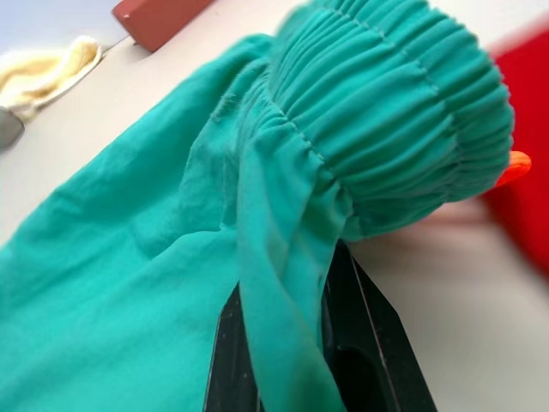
camera-to-point at (19, 108) distance: 536 millimetres
greater camera distance (the point at (328, 196), the point at (21, 336)): the point at (21, 336)
the point at (158, 126) vs the point at (217, 131) nearer: the point at (217, 131)
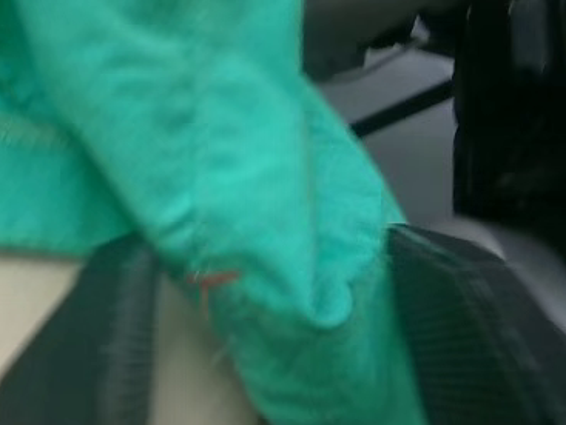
camera-to-point at (74, 31) distance: 83 millimetres
greater camera distance (the point at (562, 62), the point at (252, 25)): the point at (562, 62)
the point at (287, 34) vs the point at (489, 339) nearer: the point at (489, 339)
